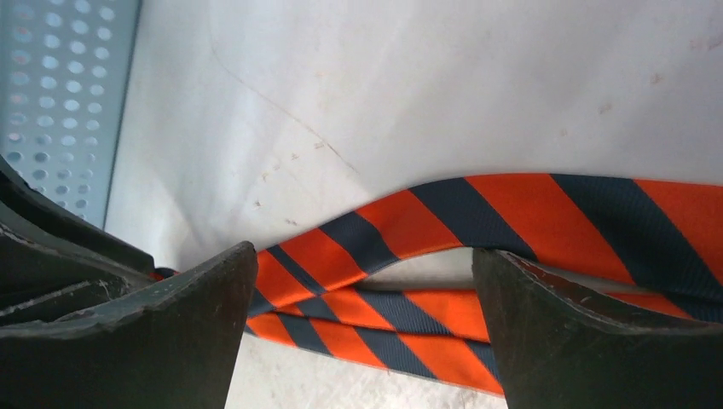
Were the photo reflected across its horizontal midline, where would the fabric @ x=623, y=230 end up, right or left?
Answer: right
Someone directly in front of the camera, looking back at it, wants to face the light blue basket @ x=68, y=37. Should they turn right or left?
Answer: right
